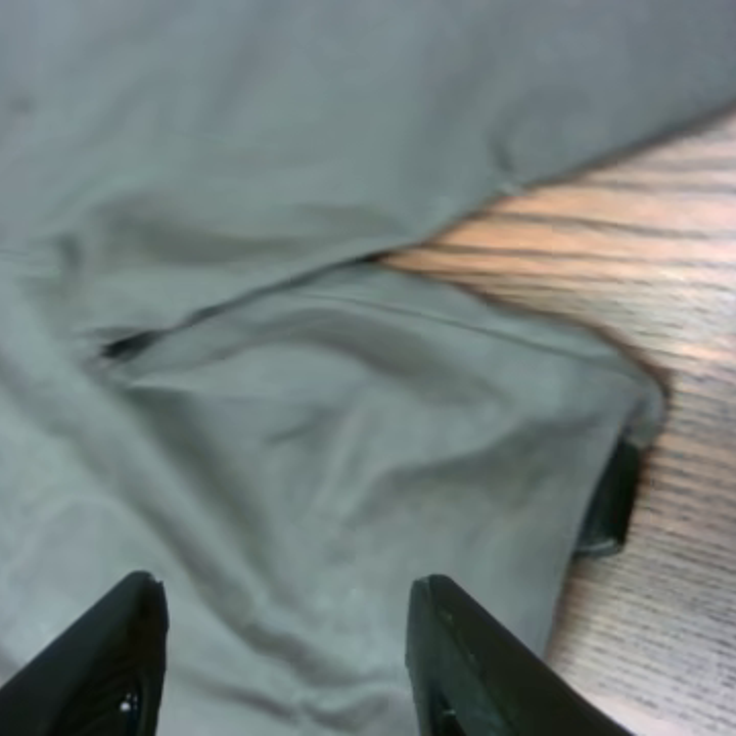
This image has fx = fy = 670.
claw tip to the grey fabric at x=250, y=409 distance: 158 mm.
